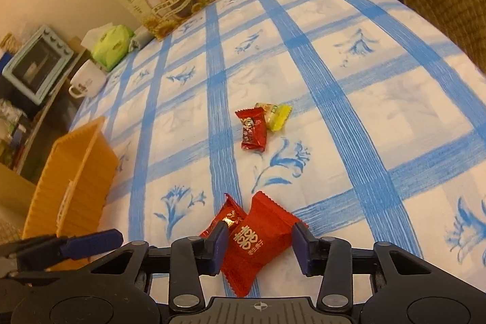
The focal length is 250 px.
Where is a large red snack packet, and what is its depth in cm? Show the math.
Pixel: (257, 244)
Edge pixels: (227, 282), (282, 207)
Apparent span = √((282 - 227)² + (282 - 207)²) = 93 px
Actual span ≈ 6.6 cm
Distance from the camera = focal length · actual span / apparent span = 250 · 6.6 / 93 = 17.7 cm
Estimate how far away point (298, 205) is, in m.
0.192
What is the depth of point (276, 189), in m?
0.206
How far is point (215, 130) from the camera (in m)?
0.272
